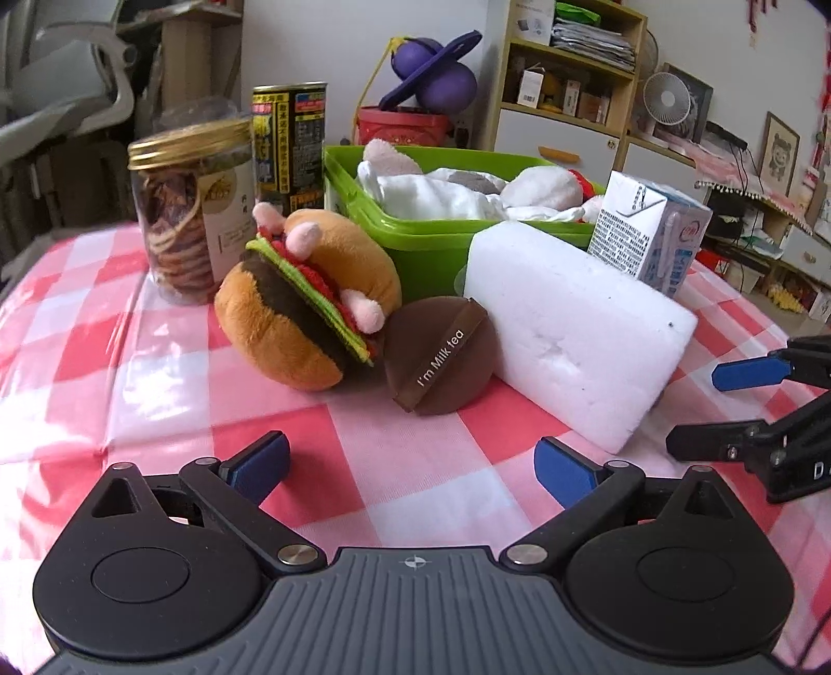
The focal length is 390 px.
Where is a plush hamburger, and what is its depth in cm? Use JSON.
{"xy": [310, 291], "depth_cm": 13.8}
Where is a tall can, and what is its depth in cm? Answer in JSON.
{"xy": [290, 113], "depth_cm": 21.0}
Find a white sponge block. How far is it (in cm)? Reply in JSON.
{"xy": [592, 345], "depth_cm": 14.5}
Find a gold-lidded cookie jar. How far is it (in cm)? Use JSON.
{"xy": [191, 174], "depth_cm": 17.7}
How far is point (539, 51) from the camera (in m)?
0.746
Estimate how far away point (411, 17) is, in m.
0.874
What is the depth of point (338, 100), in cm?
106.0
